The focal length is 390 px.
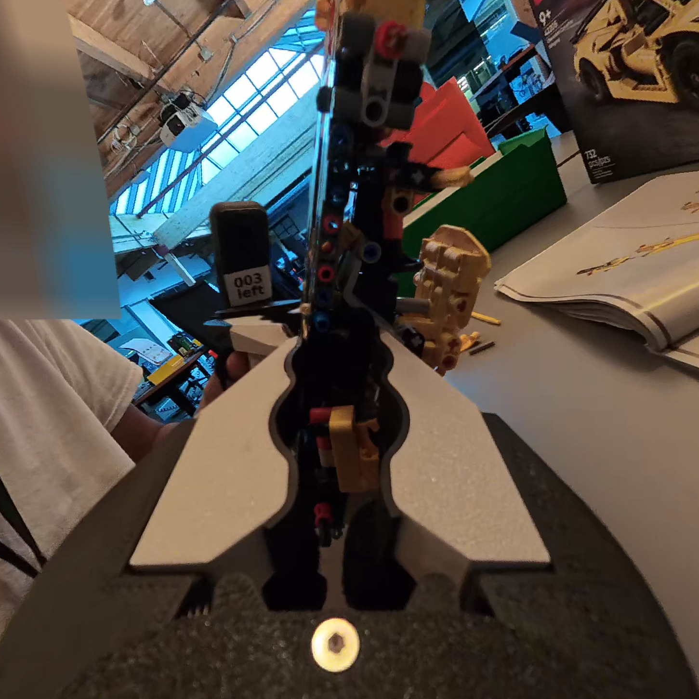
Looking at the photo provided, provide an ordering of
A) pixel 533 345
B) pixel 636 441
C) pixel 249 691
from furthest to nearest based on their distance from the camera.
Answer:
pixel 533 345 > pixel 636 441 > pixel 249 691

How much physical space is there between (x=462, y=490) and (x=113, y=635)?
0.061m

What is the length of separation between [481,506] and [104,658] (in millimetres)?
62

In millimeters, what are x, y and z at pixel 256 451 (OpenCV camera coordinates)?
(-20, 23, 82)

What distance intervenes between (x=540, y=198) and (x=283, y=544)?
1.978 ft

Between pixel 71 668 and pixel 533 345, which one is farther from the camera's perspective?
pixel 533 345

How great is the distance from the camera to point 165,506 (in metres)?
0.069

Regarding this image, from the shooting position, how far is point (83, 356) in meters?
0.432

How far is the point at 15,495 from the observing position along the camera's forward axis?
29.3 centimetres

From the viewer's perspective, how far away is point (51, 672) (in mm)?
47

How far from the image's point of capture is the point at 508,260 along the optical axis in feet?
1.677

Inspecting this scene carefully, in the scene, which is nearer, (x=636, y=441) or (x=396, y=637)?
(x=396, y=637)

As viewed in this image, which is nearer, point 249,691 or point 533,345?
point 249,691

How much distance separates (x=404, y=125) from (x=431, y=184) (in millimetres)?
18

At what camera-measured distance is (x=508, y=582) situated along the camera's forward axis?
0.191ft

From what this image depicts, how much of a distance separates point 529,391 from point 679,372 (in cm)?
8.0

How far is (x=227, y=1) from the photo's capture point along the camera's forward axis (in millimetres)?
4054

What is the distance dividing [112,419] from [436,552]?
484 mm

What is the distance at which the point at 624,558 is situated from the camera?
6.2cm

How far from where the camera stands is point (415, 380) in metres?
0.107

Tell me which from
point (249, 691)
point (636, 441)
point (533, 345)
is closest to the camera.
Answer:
point (249, 691)

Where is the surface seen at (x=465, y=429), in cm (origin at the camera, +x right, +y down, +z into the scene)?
(2.7, 1.9, 8.9)

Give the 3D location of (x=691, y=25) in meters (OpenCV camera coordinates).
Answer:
(0.283, -0.264, 0.347)
